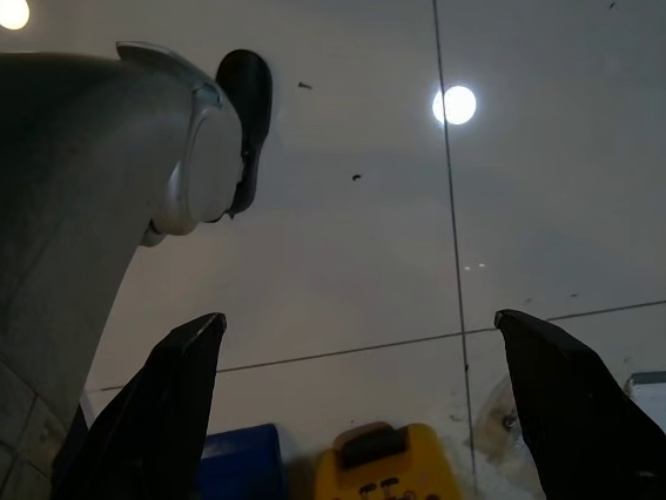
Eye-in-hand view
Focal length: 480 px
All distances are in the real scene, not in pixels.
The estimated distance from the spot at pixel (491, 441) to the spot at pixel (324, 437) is 235mm.
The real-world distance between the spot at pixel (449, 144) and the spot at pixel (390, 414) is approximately 372mm.
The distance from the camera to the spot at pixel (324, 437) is 673mm.
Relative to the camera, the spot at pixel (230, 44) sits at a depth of 533mm.
